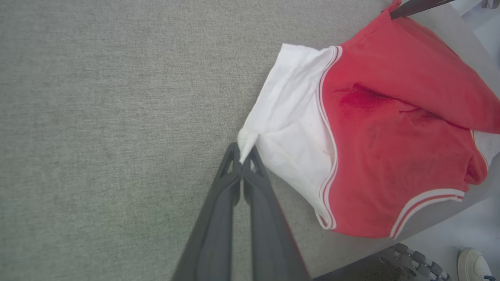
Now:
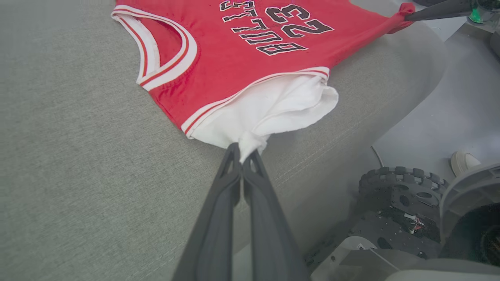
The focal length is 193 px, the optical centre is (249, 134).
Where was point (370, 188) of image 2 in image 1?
[378, 258]
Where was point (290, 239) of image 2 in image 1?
on the gripper
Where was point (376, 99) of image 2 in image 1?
[455, 202]
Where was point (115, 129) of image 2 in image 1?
[163, 144]
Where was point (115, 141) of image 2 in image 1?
[158, 161]
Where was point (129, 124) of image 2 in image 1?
[182, 143]
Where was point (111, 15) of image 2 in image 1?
out of view
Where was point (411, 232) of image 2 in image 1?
out of view
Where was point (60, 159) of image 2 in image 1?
[84, 161]
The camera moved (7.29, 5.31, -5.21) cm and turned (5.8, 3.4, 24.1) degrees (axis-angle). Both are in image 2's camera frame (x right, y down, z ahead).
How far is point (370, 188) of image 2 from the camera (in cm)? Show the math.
Same point in image 1: (378, 258)
Lens distortion: too large to triangulate
Depth by eye: about 49.1 cm
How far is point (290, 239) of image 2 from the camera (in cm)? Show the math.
Same point in image 1: it moves with the camera, so can't triangulate
Depth by eye: about 5.6 cm
